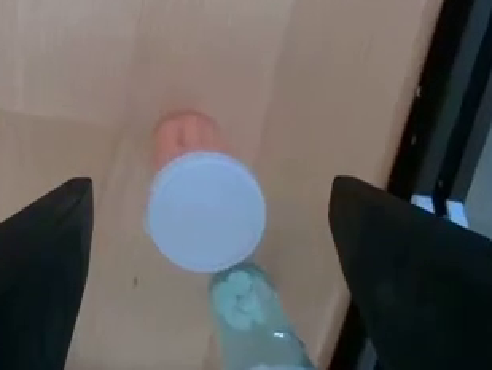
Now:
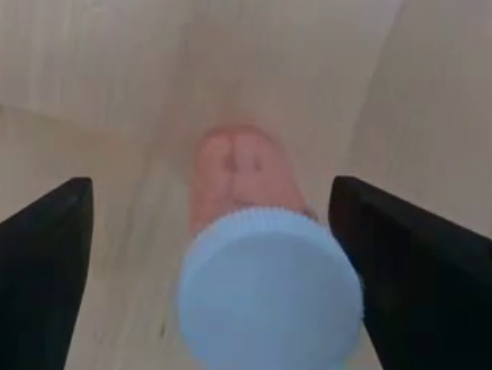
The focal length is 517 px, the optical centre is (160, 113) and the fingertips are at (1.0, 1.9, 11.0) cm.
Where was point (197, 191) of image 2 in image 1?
[156, 161]
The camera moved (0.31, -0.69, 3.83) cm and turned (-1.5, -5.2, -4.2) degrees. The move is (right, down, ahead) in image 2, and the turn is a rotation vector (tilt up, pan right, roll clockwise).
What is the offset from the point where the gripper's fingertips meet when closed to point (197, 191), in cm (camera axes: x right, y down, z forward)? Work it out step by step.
Same point in image 1: (156, 161)
Lens distortion: small
Corrected for the turn = (156, 161) rotated by (1.5, 5.2, 4.2) degrees = (200, 149)
Disparity in y = 149 - 191 = -42 px
Pixels from centre = 149 - 113 = 36 px
Depth = (focal length * move down - pixels from centre * move ahead) / disparity = (517 * (-0.69) - 36 * 3.83) / (-42) = (-356.73 - 137.88) / (-42) = -494.61 / (-42) = 11.8 cm
Right of the camera = (x - centre x) * depth / focal length = (197 - 160) * 11.8 / 517 = 0.8 cm
Down from the camera = (y - centre y) * depth / focal length = (191 - 113) * 11.8 / 517 = 1.8 cm
Offset = (right, down, depth) - fingertips = (0.8, 1.8, 11.8) - (1.0, 1.9, 11.0) = (-0.2, -0.1, 0.8) cm
Between the fingers? maybe
